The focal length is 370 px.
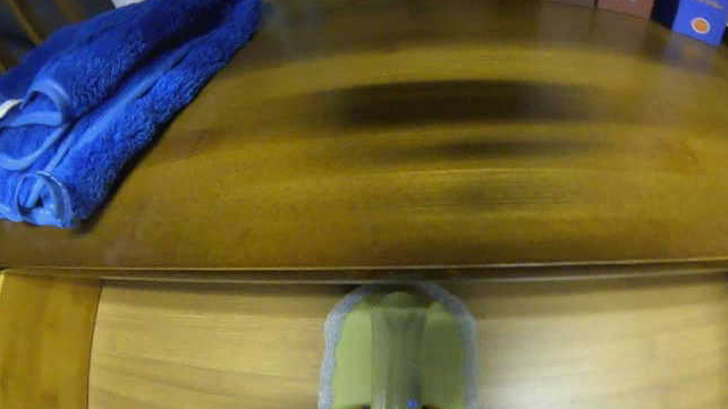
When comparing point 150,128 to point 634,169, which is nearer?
point 634,169

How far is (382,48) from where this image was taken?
6.22 inches

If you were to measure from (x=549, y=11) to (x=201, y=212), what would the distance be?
0.206m

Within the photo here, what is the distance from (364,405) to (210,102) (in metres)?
0.158

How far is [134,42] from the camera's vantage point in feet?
0.431

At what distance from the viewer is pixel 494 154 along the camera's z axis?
0.109 metres

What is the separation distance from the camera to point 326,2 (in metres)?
0.213

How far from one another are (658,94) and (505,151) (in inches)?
3.40

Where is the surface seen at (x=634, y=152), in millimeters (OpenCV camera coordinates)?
(88, -24, 99)

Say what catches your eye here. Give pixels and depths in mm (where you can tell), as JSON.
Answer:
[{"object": "folded blue towel", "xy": [106, 96], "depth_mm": 130}, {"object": "drawer handle", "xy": [397, 374]}, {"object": "countertop", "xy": [457, 181], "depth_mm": 105}]

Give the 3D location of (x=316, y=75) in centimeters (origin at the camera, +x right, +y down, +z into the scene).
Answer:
(-2.1, -6.5, 15.3)

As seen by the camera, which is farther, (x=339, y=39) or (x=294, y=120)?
(x=339, y=39)

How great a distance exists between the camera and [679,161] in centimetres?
9.4

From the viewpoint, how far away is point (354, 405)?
0.322 ft

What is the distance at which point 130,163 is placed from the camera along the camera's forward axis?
0.148 metres

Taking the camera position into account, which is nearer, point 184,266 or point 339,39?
point 184,266

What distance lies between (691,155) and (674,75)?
0.065 m

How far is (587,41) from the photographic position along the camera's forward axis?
0.141 meters
